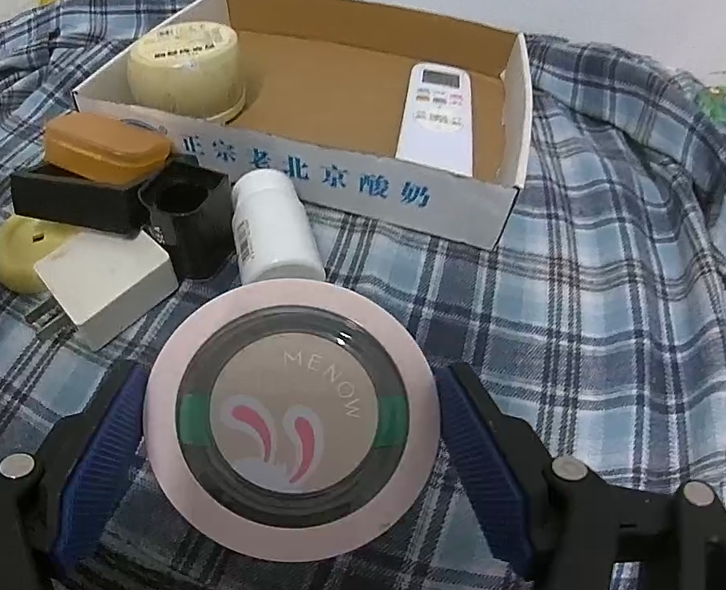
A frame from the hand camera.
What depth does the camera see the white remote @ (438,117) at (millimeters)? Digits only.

265

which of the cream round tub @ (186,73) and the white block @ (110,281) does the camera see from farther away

cream round tub

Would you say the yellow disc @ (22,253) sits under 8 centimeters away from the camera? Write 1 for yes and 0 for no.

0

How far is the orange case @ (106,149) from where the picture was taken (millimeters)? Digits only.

189

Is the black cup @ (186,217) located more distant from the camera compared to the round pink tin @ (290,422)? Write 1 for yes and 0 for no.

1

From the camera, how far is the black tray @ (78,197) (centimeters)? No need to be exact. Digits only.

18

